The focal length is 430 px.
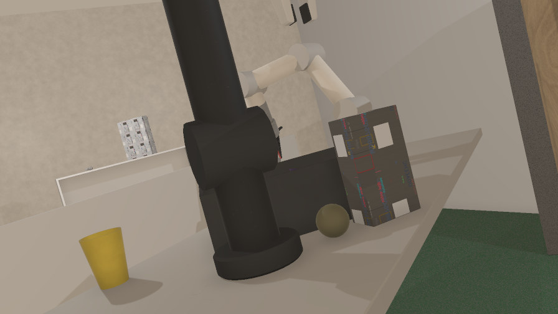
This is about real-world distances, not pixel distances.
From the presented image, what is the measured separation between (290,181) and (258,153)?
0.160m

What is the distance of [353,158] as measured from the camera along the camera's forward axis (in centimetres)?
73.0

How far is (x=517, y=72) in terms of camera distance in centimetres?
226.2

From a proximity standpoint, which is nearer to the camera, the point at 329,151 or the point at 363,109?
the point at 329,151

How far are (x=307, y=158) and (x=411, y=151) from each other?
0.613 metres

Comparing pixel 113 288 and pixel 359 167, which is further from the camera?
pixel 113 288

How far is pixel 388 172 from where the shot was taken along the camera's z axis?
74.3 centimetres

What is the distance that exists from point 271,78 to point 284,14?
38.31 inches

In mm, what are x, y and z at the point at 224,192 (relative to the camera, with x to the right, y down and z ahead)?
(-83, 55, 655)

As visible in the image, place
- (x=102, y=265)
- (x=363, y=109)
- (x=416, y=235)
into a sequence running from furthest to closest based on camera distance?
(x=363, y=109) > (x=102, y=265) > (x=416, y=235)

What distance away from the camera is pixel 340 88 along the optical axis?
1265 millimetres

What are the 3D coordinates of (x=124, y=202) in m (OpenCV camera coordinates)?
(-0.424, 0.126, 1.183)

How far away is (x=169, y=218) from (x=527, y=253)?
211.1 cm

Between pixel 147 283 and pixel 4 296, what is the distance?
0.373 m

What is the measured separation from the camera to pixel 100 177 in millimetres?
2520

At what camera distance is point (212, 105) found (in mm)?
639

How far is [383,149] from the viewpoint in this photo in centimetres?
74.0

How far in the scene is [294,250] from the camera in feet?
2.158

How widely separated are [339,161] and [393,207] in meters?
0.123

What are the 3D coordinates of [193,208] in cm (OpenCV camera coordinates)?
(-27.9, 16.8, 140.3)

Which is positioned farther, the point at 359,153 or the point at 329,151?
the point at 329,151

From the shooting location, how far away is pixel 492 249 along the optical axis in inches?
103.42

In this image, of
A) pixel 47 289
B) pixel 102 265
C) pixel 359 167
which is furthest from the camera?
pixel 47 289
